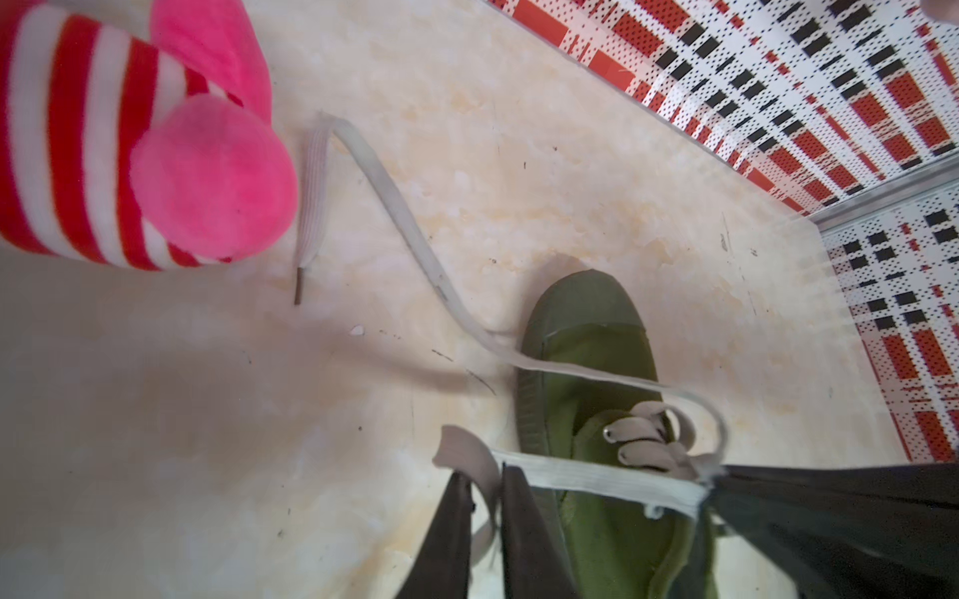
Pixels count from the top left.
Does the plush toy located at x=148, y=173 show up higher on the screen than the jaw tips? Yes.
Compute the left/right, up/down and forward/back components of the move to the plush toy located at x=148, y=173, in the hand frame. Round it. Left by 9 cm, up by 8 cm, forward by 3 cm.
